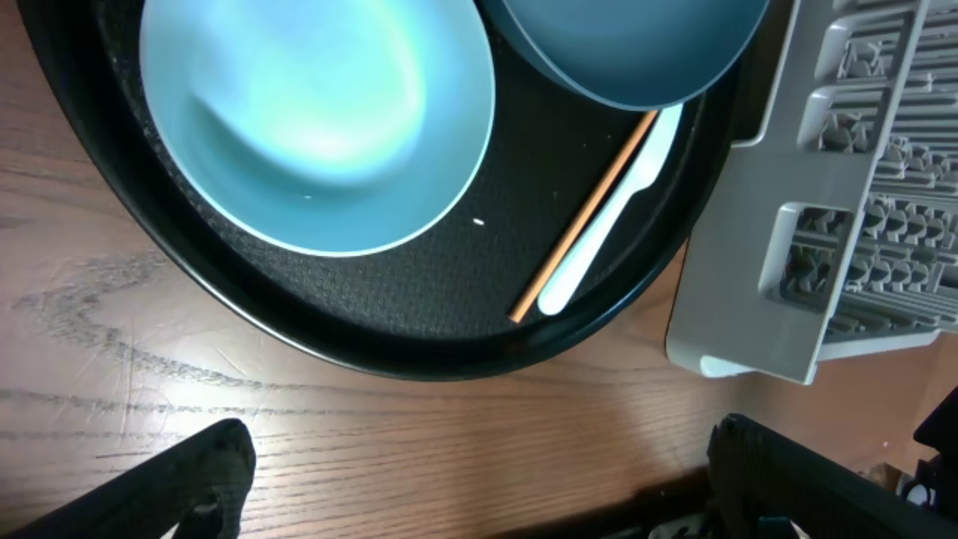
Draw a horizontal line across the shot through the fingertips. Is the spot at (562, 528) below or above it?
In the shot, the spot at (562, 528) is below the fingertips.
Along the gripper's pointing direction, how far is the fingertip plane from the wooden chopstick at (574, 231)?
20.1 centimeters in the pointing direction.
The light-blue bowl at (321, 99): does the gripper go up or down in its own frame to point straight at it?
Move the gripper up.
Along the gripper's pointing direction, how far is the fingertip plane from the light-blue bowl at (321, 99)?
14.5 centimeters in the pointing direction.
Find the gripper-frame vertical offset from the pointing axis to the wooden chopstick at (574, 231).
Go 3.5 centimeters down.
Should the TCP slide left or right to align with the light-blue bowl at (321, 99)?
Left, judging by the image.
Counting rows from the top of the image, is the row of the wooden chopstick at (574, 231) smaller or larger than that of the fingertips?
The row number is smaller for the wooden chopstick at (574, 231).
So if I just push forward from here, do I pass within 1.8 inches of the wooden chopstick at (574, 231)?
no
